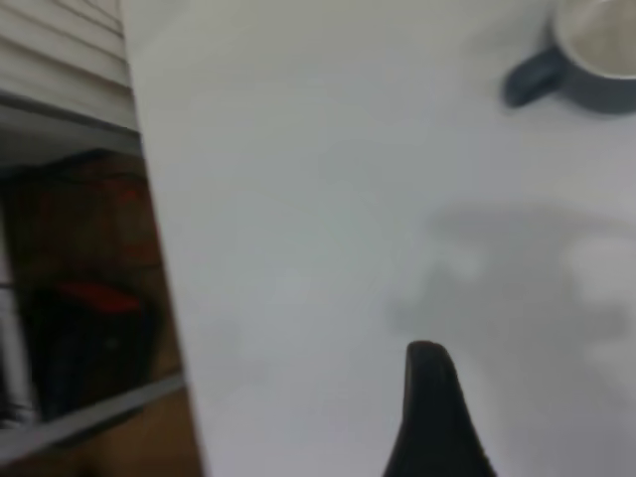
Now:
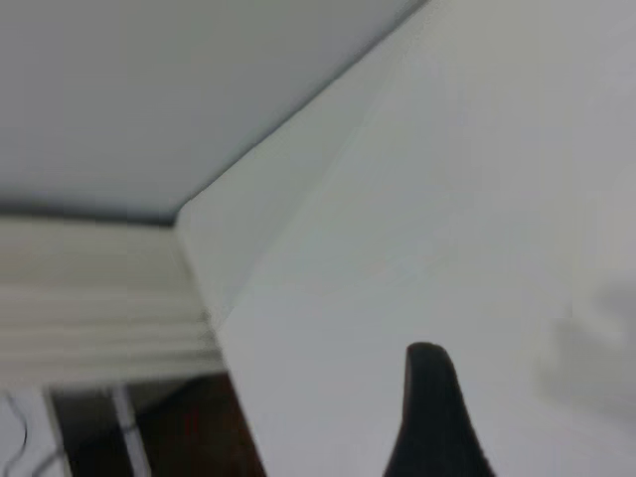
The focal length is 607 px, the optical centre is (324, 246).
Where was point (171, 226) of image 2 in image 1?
out of view
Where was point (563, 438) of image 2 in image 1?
[546, 265]
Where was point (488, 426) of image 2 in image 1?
[460, 234]
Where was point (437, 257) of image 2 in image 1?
[469, 15]
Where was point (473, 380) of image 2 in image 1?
[461, 177]
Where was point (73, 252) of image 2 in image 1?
out of view
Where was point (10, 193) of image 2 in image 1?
out of view
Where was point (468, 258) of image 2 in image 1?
[510, 25]
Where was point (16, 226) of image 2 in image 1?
out of view
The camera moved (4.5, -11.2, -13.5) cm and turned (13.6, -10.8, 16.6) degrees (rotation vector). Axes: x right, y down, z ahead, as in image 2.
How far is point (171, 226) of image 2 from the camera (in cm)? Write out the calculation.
Match in image 1: out of view, so can't triangulate
Estimated depth ≈ 85.0 cm
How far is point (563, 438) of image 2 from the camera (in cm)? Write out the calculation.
Match in image 1: (546, 265)
Lens distortion: small
Corrected for the turn = (546, 265) rotated by (-13.6, 10.8, -16.6) degrees = (711, 329)
Disparity in x = 711 - 563 = 148 px
Pixels from centre = 711 - 324 = 387 px
Depth = (focal length × move right - pixels from centre × move ahead) / disparity = (607 × 4.5 - 387 × (-13.5)) / 148 = (2731.5 - (-5224.5)) / 148 = 7956 / 148 = 53.8 cm
